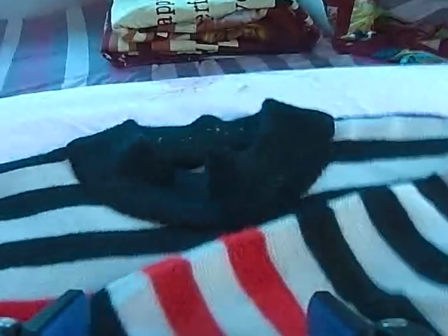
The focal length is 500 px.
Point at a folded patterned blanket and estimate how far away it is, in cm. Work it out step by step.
Location: (207, 7)
Edges: (106, 16), (295, 1)
Size in the image = √((295 − 106)² + (16 − 1)²) = 190 px
True size ≈ 44.7 cm
Depth = focal length × true size ÷ size in the image = 500 × 44.7 ÷ 190 = 117.6 cm
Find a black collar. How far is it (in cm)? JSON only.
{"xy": [207, 162], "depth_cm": 26.8}
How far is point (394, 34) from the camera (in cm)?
114.9
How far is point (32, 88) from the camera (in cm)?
106.0
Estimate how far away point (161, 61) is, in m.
1.13
